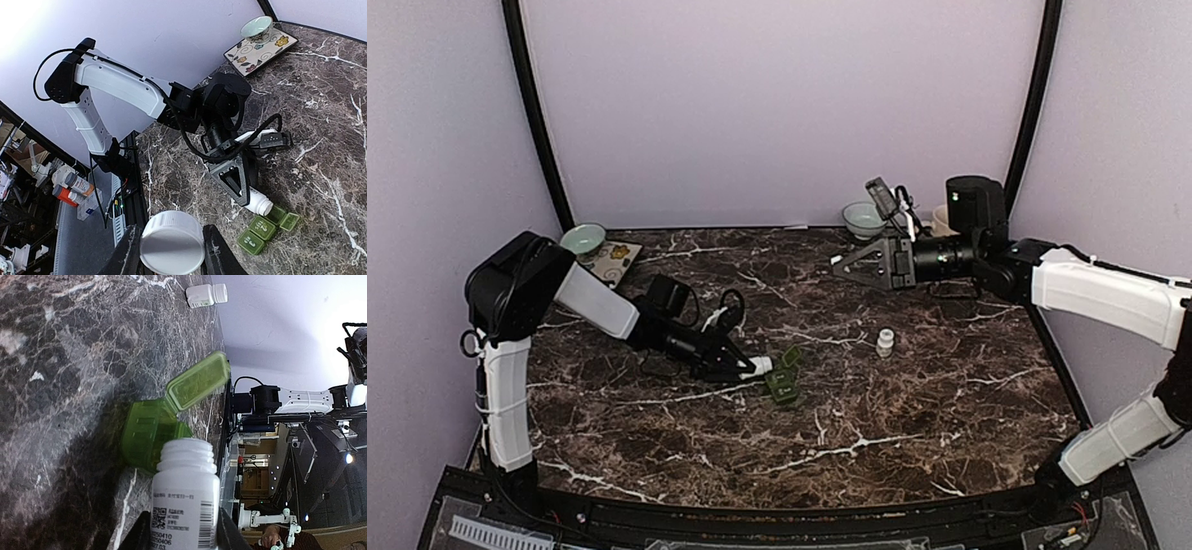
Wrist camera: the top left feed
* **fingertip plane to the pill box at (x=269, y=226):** 124 millimetres
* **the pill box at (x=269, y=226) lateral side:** Right
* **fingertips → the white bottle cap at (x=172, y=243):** 17 millimetres
